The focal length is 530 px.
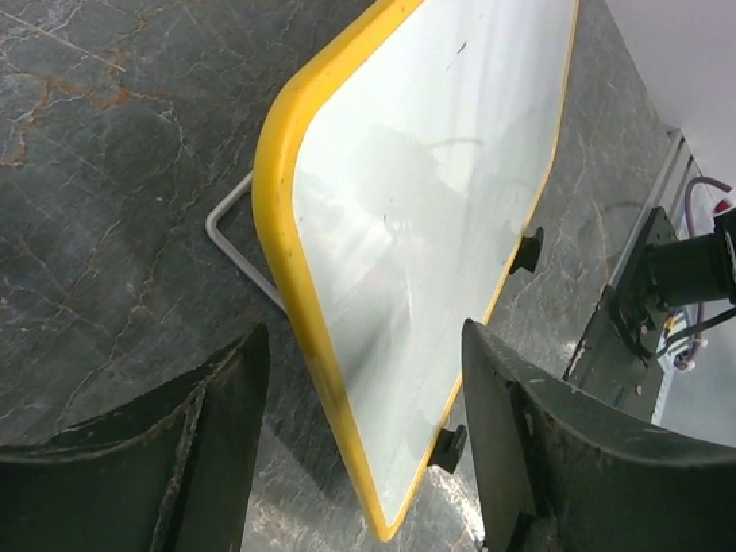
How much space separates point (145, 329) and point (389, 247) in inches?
4.52

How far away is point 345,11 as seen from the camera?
32.0 cm

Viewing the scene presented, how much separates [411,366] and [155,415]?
4.81 inches

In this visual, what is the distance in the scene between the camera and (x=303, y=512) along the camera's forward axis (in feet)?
0.765

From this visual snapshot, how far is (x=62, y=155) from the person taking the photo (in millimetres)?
199

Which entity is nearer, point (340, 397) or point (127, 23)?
point (340, 397)

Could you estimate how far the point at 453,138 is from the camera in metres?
0.168

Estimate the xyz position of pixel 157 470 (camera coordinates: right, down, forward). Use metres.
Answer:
(-0.030, 0.027, 0.075)

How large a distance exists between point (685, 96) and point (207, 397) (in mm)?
779

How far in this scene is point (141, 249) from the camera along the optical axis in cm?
21.1

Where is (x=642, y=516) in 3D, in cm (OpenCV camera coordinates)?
(2.8, 2.5, 5.4)

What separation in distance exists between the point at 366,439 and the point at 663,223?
1.740 feet

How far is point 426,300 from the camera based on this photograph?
0.629ft

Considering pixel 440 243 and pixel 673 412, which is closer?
pixel 440 243

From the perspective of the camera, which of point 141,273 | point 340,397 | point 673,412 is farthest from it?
point 673,412

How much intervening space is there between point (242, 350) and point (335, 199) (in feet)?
0.130

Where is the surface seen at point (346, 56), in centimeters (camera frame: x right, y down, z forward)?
(-0.4, -4.1, 9.7)

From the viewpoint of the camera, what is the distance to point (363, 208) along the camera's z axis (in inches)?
4.81

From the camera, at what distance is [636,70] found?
657 mm

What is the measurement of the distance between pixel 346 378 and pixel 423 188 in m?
0.059

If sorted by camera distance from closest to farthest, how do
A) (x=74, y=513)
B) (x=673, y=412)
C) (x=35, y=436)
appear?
(x=74, y=513) → (x=35, y=436) → (x=673, y=412)

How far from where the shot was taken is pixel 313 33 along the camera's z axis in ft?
0.981

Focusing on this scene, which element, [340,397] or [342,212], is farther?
[340,397]
